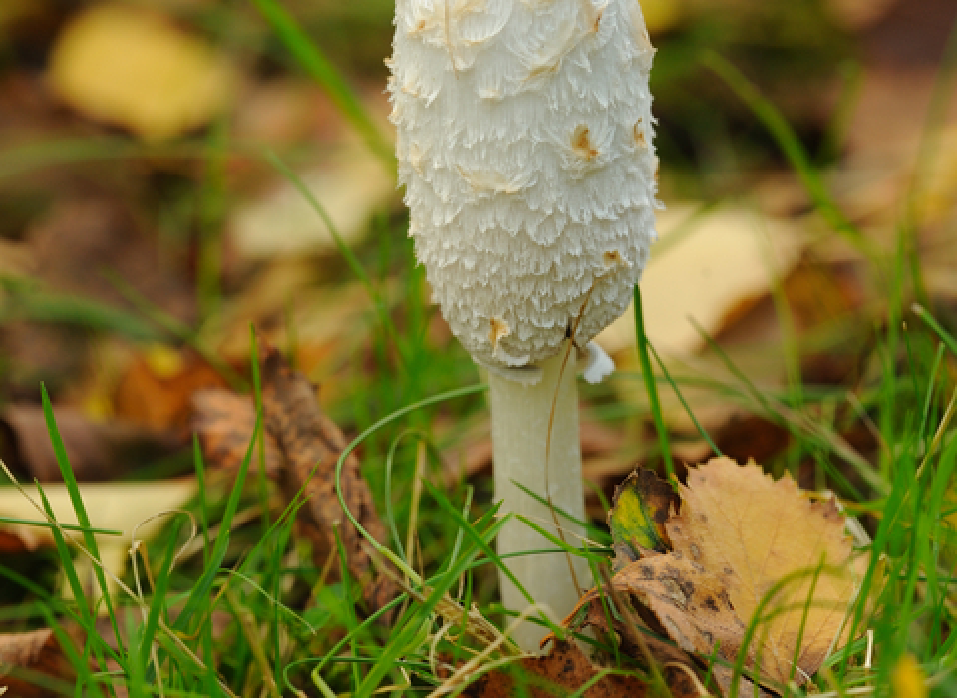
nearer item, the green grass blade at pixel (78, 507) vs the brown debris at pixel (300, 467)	the green grass blade
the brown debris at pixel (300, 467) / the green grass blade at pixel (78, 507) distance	2.2 inches
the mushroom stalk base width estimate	0.5 inches
